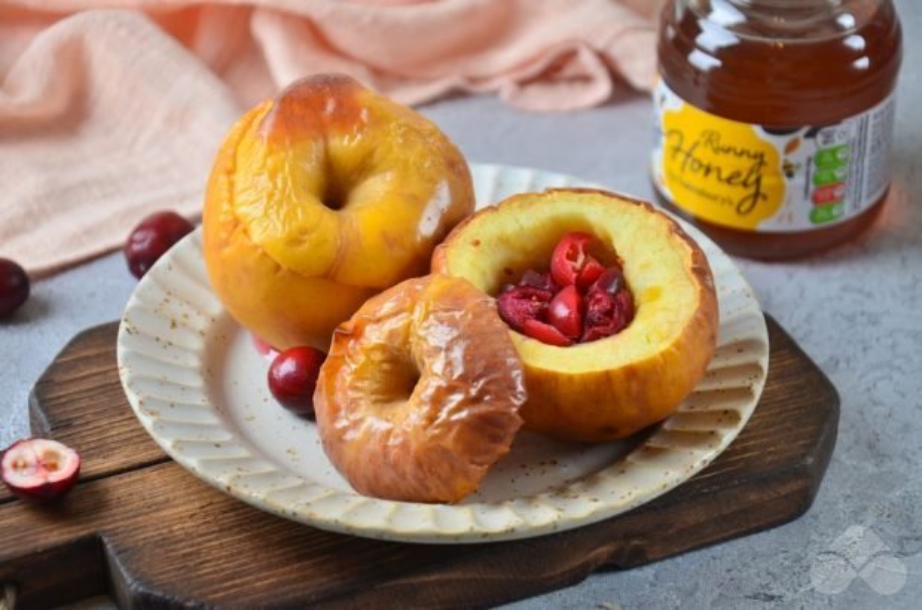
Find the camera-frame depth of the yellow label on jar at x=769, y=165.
That's 74.1 cm.
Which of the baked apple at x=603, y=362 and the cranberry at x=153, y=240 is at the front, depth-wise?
The baked apple.
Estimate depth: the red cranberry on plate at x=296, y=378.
Estimated at 65.9 cm.
